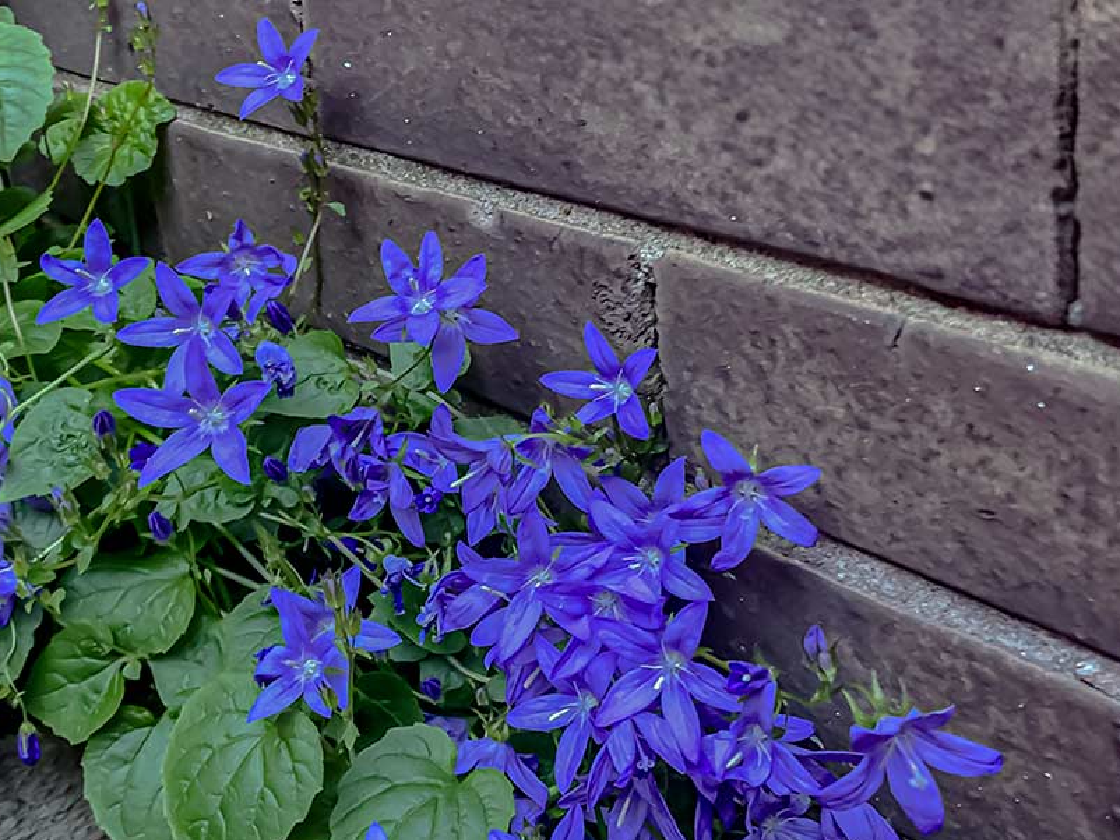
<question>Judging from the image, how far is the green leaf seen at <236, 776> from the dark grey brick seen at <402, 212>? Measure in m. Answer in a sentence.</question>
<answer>I get 0.180 m.</answer>
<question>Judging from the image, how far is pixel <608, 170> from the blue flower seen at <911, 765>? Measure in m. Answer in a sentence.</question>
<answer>I get 0.177 m.</answer>
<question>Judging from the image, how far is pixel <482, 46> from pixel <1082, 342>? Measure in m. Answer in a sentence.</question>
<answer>I get 0.192 m.</answer>
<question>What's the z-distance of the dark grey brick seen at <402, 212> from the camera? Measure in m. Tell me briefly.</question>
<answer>0.558 m from the camera.</answer>
